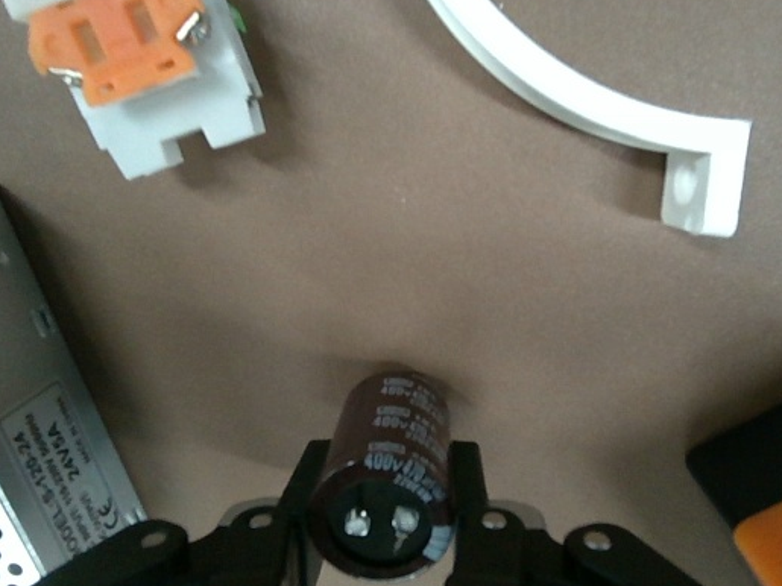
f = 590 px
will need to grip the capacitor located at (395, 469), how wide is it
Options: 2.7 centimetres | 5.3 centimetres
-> 2.7 centimetres
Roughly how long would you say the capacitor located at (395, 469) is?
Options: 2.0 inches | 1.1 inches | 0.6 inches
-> 2.0 inches
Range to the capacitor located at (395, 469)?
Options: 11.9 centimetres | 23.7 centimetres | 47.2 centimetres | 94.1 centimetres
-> 11.9 centimetres
